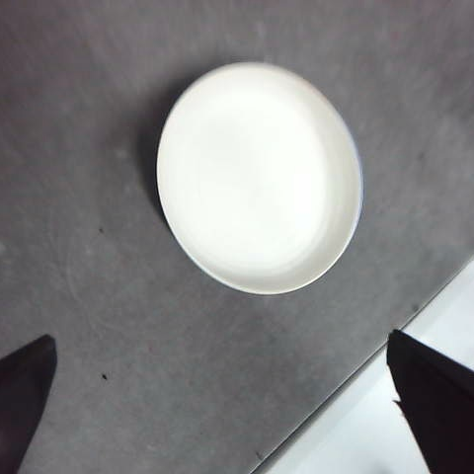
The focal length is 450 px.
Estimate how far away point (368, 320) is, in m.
0.459
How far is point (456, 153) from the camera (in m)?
0.510
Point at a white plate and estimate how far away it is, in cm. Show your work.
Location: (258, 177)
Edge pixels: (178, 99), (338, 259)
Span in the image = √((338 - 178)² + (259 - 99)²) = 226 px
True span ≈ 20.4 cm
Depth = focal length · true span / span in the image = 450 · 20.4 / 226 = 40.6 cm
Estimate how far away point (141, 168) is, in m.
0.402
